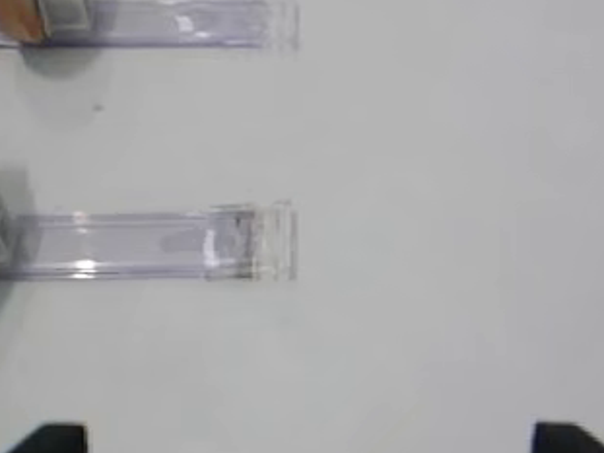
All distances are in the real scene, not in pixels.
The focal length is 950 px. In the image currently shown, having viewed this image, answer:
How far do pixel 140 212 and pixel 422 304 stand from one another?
13.1 cm

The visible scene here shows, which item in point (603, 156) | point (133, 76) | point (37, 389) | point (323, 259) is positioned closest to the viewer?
point (37, 389)

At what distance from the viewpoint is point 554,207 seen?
0.418m

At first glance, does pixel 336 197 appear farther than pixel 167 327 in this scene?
Yes

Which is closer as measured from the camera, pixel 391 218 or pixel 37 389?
pixel 37 389

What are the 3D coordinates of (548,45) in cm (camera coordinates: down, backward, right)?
(-9.1, -49.0, 12.5)

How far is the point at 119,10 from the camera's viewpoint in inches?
20.15

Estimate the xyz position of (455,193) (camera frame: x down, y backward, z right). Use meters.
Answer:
(-0.015, -0.424, 0.069)

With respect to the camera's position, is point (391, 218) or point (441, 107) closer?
point (391, 218)

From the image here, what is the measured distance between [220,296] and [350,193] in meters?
0.079

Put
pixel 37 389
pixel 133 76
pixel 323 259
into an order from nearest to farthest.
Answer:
pixel 37 389 < pixel 323 259 < pixel 133 76

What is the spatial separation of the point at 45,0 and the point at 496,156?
231 mm

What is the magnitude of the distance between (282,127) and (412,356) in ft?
0.460

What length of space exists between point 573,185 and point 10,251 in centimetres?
24.8

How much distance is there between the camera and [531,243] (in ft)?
1.328

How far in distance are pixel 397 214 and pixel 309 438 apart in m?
0.116

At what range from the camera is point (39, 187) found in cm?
43.0

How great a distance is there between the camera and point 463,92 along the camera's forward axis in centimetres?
46.7

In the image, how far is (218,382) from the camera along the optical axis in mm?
362

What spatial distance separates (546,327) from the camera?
1.234ft

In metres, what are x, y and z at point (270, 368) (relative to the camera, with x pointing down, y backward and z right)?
(0.055, -0.366, -0.012)

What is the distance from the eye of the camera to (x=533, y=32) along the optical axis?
0.497 m

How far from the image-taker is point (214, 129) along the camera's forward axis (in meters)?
0.453
